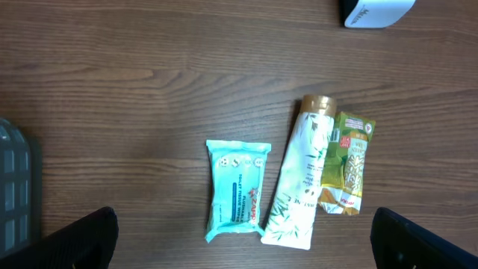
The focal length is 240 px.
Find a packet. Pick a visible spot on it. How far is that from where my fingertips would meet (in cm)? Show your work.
Where the fingertips would meet: at (238, 221), depth: about 9.5 cm
Packet: at (237, 158), depth: about 31.9 cm
Ahead = object depth - fingertip depth = 31.9 - 9.5 = 22.4 cm
Right of the fingertips: about -0.3 cm
Down from the fingertips: about -0.4 cm
Total distance = sqrt(ahead^2 + right^2 + down^2) = sqrt(22.4^2 + (-0.3)^2 + (-0.4)^2) = 22.4 cm
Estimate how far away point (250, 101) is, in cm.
35.3
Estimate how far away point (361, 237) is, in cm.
36.0
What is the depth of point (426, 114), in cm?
39.5
